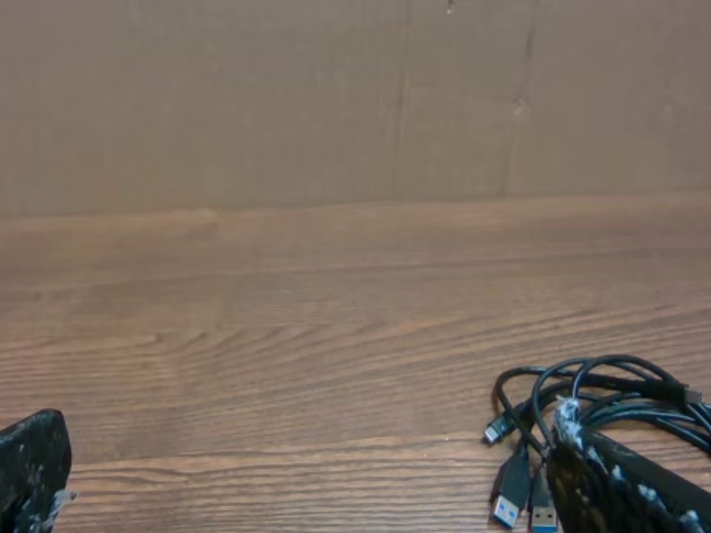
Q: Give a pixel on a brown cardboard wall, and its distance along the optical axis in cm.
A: column 315, row 97, 56cm
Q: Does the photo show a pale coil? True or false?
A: false
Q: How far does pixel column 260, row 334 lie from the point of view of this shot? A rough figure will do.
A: 39cm
